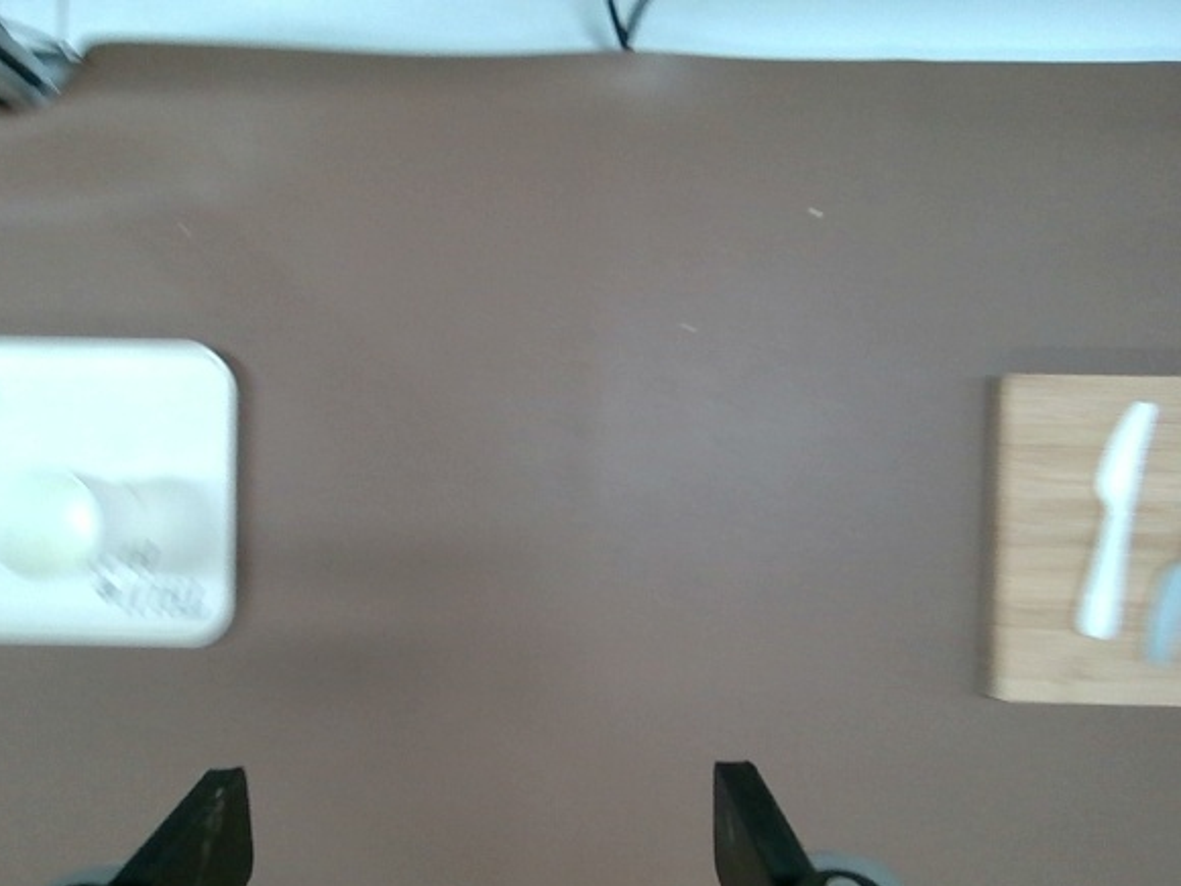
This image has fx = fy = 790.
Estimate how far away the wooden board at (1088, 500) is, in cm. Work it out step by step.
Real size ≈ 23.5 cm
Opposite edges: (1085, 701), (1091, 377)
Apparent size = √((1091 - 1085)² + (701 - 377)²) = 324 px
Depth = focal length · real size / apparent size = 790 · 23.5 / 324 = 57.3 cm
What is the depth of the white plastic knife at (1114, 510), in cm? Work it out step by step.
Real size ≈ 17.0 cm
Opposite edges: (1093, 636), (1133, 403)
Apparent size = √((1133 - 1093)² + (636 - 403)²) = 236 px
Depth = focal length · real size / apparent size = 790 · 17.0 / 236 = 56.9 cm
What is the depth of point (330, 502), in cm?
58.7
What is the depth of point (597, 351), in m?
0.584
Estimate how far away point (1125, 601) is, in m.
0.564
